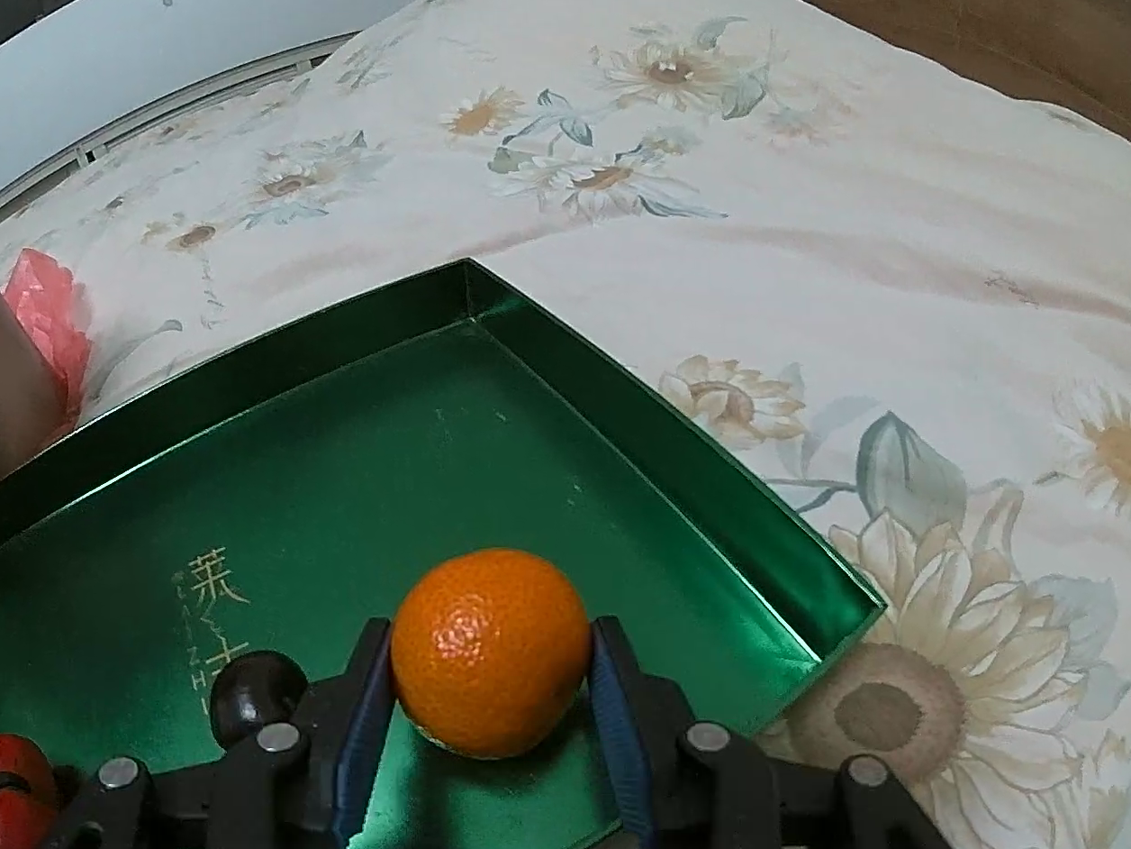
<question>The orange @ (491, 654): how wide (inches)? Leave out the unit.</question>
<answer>1.5</answer>
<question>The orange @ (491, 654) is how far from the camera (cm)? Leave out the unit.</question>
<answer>9.7</answer>
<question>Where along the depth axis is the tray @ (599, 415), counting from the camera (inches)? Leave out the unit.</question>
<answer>7.6</answer>
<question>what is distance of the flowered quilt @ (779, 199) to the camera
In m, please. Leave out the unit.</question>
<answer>0.282</answer>
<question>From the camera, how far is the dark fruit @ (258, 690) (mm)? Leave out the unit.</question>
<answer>116</answer>
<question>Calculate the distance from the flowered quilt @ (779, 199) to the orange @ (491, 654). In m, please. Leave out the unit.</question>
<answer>0.334</answer>
